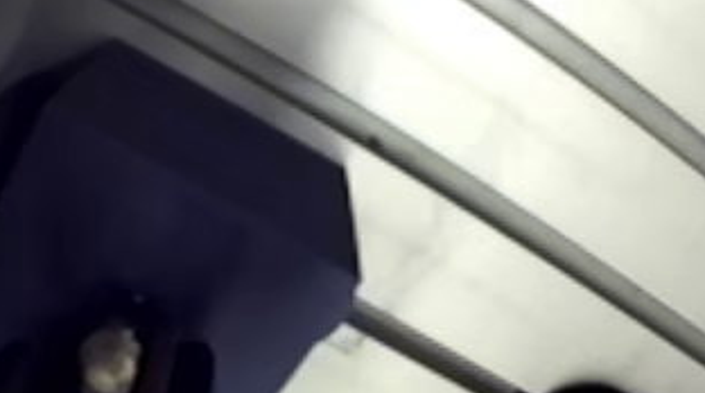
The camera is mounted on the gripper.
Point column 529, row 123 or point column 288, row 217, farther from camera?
point column 529, row 123

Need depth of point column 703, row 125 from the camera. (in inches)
roughly 9.6 in

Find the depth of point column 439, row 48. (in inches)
roughly 9.2 in

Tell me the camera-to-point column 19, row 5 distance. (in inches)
roughly 8.8 in

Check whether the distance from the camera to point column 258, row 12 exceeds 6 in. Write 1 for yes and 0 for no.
1

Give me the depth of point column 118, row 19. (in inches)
roughly 8.9 in

